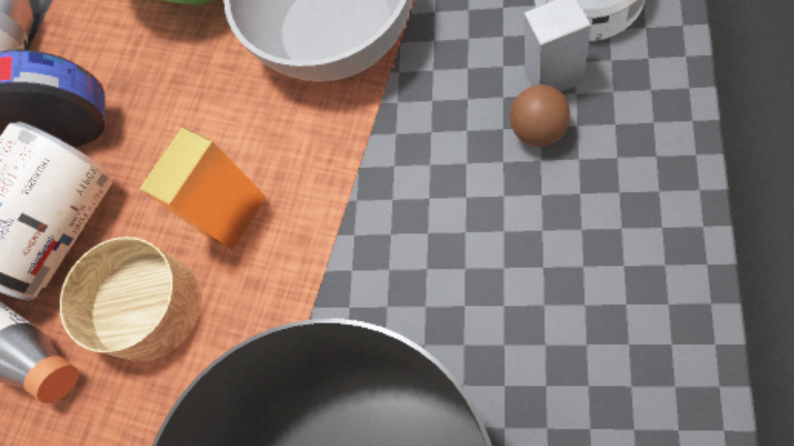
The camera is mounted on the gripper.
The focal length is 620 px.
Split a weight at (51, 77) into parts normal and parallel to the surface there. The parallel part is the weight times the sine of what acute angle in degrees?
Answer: 47°
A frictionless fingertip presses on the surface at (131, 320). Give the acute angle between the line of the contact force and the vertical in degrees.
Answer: 0°
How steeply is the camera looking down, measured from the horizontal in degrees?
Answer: 65°
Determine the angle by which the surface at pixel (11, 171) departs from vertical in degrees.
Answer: 75°
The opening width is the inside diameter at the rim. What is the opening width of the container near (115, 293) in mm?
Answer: 79 millimetres
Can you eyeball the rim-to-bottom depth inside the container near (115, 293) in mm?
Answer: 32 millimetres
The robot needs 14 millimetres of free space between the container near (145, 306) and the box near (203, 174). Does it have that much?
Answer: Yes
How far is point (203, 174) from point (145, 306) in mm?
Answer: 121 millimetres
